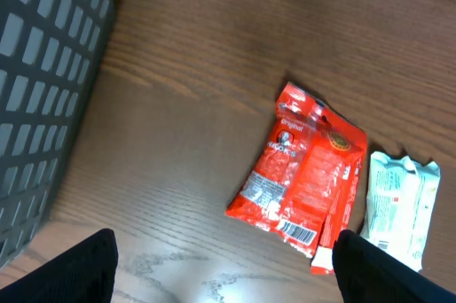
Robot self-check: advance 200 mm in gripper direction; still short of the grey basket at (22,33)? (Y/N)
N

Tell me the sideways offset of the grey basket relative to the end effector. Give it in millimetres. Use signs: + is right.
-133

In its own camera frame, must the tool tip rise or drop to point straight at the grey basket?
up

